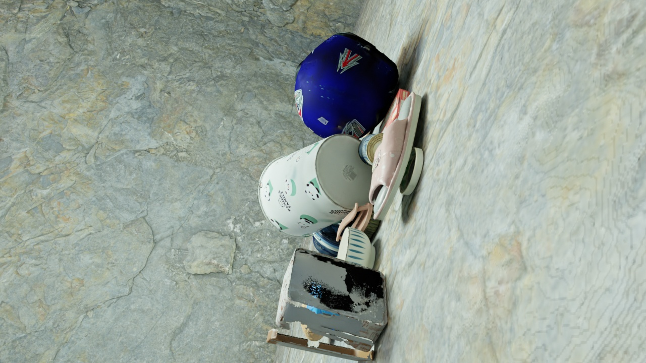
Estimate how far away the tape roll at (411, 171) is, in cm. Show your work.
Edge pixels: (421, 148), (404, 195)
Physical size across the line of sight ~ 8.8 cm
Size in the image = sqrt((421 - 404)**2 + (195 - 148)**2) = 50 px
Focal length ~ 460 px
Distance from the camera = focal length * physical size / size in the image = 460 * 8.8 / 50 = 81.0 cm
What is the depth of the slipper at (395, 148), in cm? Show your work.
Edge pixels: (411, 92), (374, 219)
Physical size across the line of sight ~ 24.5 cm
Size in the image = sqrt((411 - 374)**2 + (219 - 92)**2) = 132 px
Distance from the camera = focal length * physical size / size in the image = 460 * 24.5 / 132 = 85.4 cm
